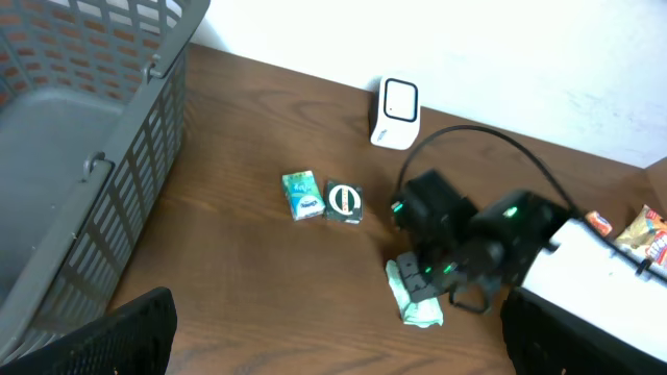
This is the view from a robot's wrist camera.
Seen from the camera, the surface at (x=322, y=98) lies at a depth of 710 millimetres.
The depth at the surface at (x=578, y=34) is 616 millimetres.
The camera's distance to the surface at (x=36, y=283) comes out to 216 millimetres.
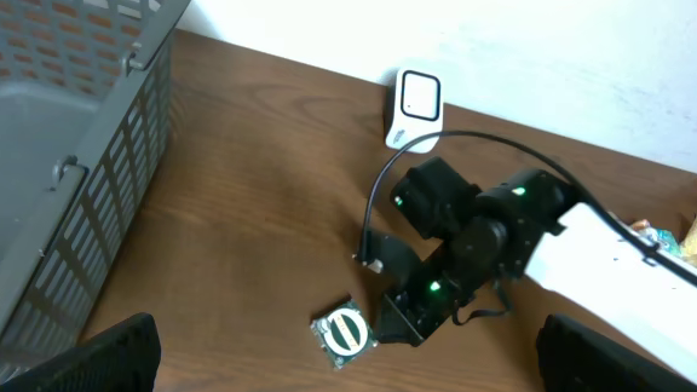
Seen from the camera, the surface at (x=637, y=200) lies at a depth of 819 millimetres.
The depth at the surface at (x=4, y=293) is 218 millimetres.
The camera's distance to the surface at (x=144, y=323) comes out to 93 millimetres.
